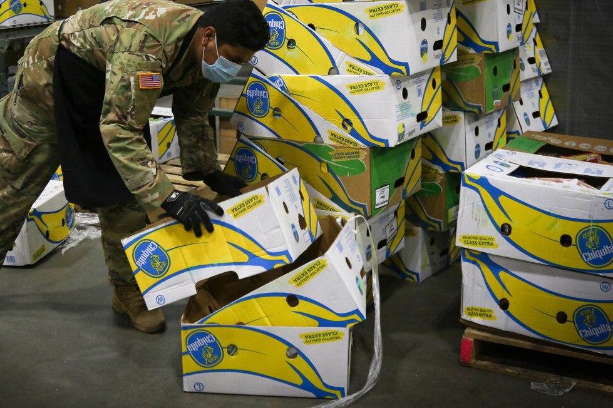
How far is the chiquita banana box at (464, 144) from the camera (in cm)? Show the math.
Opposite edges: (421, 140), (506, 140)
True size ≈ 36.1 cm
Size in pixels = 506 - 421 = 85 px
Focal length ≈ 720 px
Distance = focal length * true size / size in pixels = 720 * 36.1 / 85 = 305.8 cm
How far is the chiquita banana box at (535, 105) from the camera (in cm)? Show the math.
Opposite edges: (538, 77), (537, 131)
True size ≈ 26.9 cm
Size in pixels = sqrt((538 - 537)^2 + (131 - 77)^2) = 54 px
Distance = focal length * true size / size in pixels = 720 * 26.9 / 54 = 358.7 cm
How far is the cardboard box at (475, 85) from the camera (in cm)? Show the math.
Opposite edges: (441, 80), (520, 80)
True size ≈ 33.4 cm
Size in pixels = 520 - 441 = 79 px
Distance = focal length * true size / size in pixels = 720 * 33.4 / 79 = 304.4 cm
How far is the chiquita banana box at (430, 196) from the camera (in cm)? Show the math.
Opposite edges: (442, 169), (421, 227)
True size ≈ 26.4 cm
Size in pixels = sqrt((442 - 421)^2 + (227 - 169)^2) = 62 px
Distance = focal length * true size / size in pixels = 720 * 26.4 / 62 = 306.6 cm
